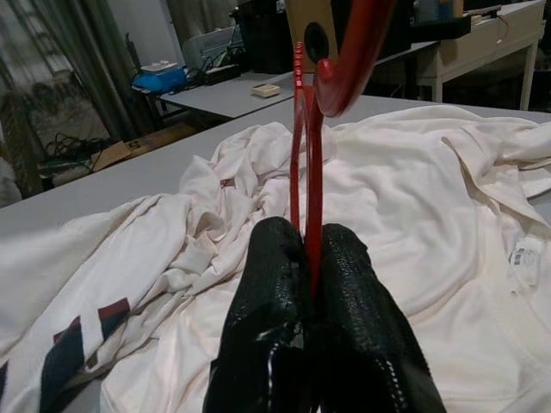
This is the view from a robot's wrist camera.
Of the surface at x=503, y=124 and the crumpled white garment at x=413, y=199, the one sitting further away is the surface at x=503, y=124.
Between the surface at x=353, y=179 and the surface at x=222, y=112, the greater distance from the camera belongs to the surface at x=222, y=112.
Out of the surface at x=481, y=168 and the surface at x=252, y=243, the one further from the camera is the surface at x=481, y=168.
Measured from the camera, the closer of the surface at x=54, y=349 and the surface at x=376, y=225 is the surface at x=54, y=349.
